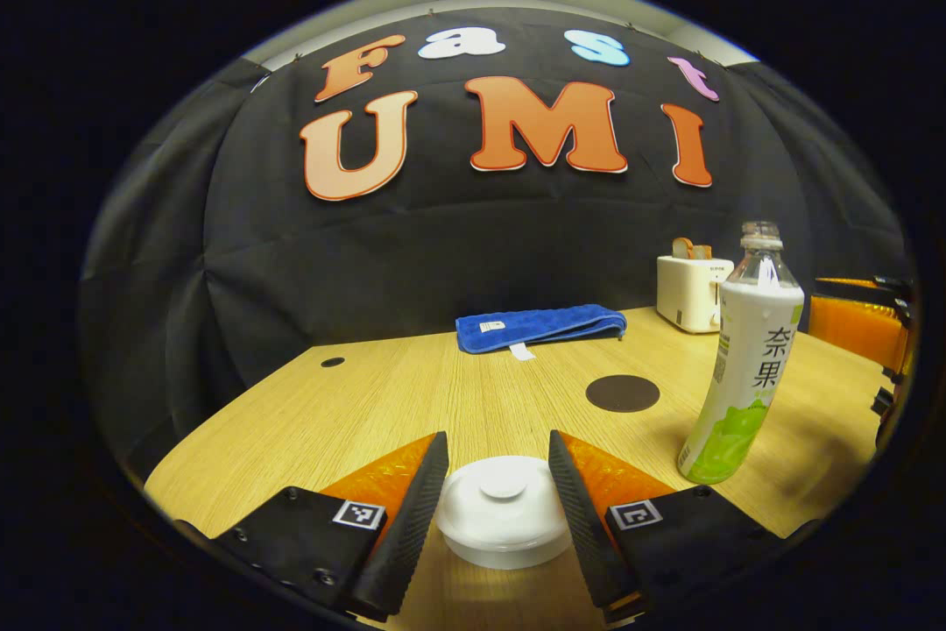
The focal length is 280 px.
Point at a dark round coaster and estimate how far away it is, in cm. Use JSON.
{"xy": [621, 393], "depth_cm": 32.0}
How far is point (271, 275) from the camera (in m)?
0.522
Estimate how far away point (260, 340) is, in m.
0.550
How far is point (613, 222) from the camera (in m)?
0.555
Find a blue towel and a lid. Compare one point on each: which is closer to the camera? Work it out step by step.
Blue towel: at (489, 331), depth ≈ 58.1 cm
Lid: at (500, 518), depth ≈ 10.0 cm
Depths: 10.0 < 58.1
Closer to the camera: lid
